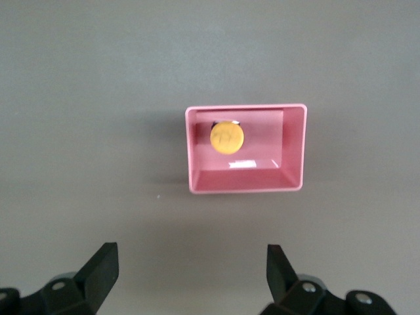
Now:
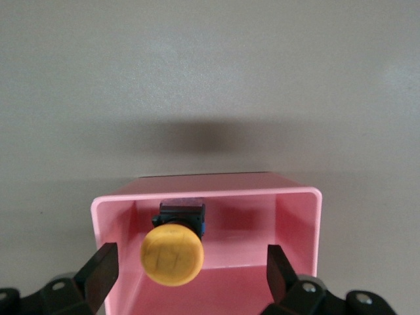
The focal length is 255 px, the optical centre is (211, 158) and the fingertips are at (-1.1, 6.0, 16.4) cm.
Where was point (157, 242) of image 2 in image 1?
[220, 129]
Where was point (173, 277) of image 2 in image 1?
[228, 148]
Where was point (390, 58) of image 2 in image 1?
[357, 33]
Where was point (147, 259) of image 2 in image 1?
[215, 138]
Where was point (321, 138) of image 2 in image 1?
[313, 85]
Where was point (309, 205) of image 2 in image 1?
[299, 115]
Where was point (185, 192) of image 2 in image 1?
[232, 105]
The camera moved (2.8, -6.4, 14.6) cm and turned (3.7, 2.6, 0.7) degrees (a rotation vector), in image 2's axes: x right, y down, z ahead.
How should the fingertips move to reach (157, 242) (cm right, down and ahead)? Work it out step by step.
In image 1: (220, 129)
Lens distortion: small
With the camera's turn undone = (220, 129) rotated by (-3.7, -2.6, -0.7) degrees = (208, 146)
Disparity in y = 146 - 242 = -96 px
Pixels from centre = 146 - 158 = -12 px
Depth = (focal length · move down - pixels from centre · move ahead) / disparity = (255 · (-6.4) - (-12) · 14.6) / (-96) = (-1632 - (-175.2)) / (-96) = -1456.8 / (-96) = 15.2 cm
Right of the camera = (x - centre x) · depth / focal length = (157 - 211) · 15.2 / 255 = -3.2 cm
Down from the camera = (y - centre y) · depth / focal length = (242 - 158) · 15.2 / 255 = 5.0 cm
From the fingertips = (right, down, depth) - fingertips = (-3.2, 5.0, 15.2) - (-1.1, 6.0, 16.4) = (-2.1, -1.0, -1.2) cm
Between the fingers? maybe
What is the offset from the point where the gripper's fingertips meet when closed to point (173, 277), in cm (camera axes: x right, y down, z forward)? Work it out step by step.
In image 1: (228, 148)
Lens distortion: small
With the camera's turn undone = (228, 148) rotated by (-3.7, -2.6, -0.7) degrees = (216, 164)
Disparity in y = 164 - 277 = -113 px
Pixels from centre = 164 - 158 = 6 px
Depth = (focal length · move down - pixels from centre · move ahead) / disparity = (255 · (-6.4) - 6 · 14.6) / (-113) = (-1632 - 87.6) / (-113) = -1719.6 / (-113) = 15.2 cm
Right of the camera = (x - centre x) · depth / focal length = (173 - 211) · 15.2 / 255 = -2.3 cm
Down from the camera = (y - centre y) · depth / focal length = (277 - 158) · 15.2 / 255 = 7.1 cm
From the fingertips = (right, down, depth) - fingertips = (-2.3, 7.1, 15.2) - (-1.1, 6.0, 16.4) = (-1.2, 1.1, -1.2) cm
Between the fingers? maybe
